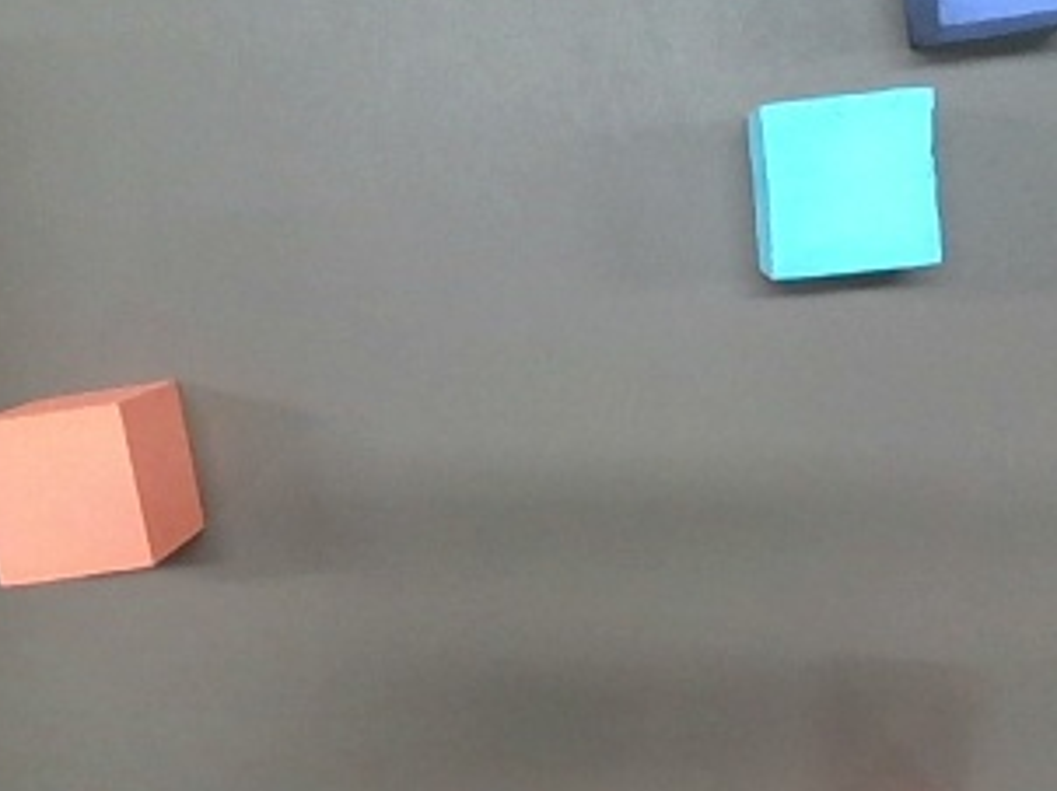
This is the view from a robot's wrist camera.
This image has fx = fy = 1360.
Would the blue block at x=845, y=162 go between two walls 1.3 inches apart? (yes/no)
no
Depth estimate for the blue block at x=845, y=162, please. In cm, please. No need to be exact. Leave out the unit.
46
